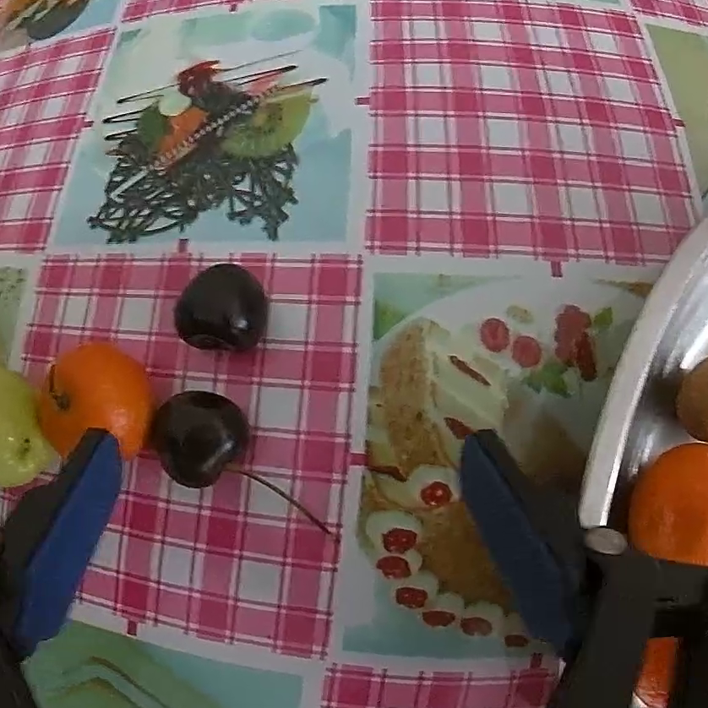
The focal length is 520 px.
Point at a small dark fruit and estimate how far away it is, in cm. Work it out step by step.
Location: (220, 307)
Edges: (177, 304), (268, 308)
Span in the image = sqrt((268 - 177)**2 + (308 - 304)**2) = 91 px
Actual span ~ 2.6 cm
Distance = focal length * actual span / span in the image = 520 * 2.6 / 91 = 14.9 cm
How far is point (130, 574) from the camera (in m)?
0.138
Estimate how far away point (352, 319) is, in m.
0.152
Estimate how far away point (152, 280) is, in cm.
17.0
